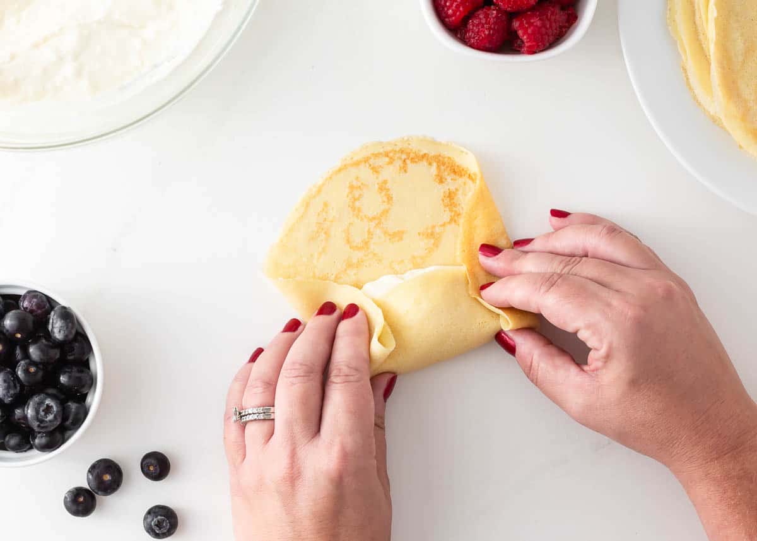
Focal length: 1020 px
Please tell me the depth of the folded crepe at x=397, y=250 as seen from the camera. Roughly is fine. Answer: 54 cm
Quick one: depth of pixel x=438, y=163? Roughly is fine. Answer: 54 cm
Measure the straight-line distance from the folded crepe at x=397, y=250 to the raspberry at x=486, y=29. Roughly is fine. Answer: 12 cm
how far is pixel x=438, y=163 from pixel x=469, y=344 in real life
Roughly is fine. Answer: 10 cm
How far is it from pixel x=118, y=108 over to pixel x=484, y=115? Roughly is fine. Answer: 19 cm
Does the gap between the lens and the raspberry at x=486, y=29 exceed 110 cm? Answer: no
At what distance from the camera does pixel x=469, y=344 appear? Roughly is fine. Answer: 53 cm
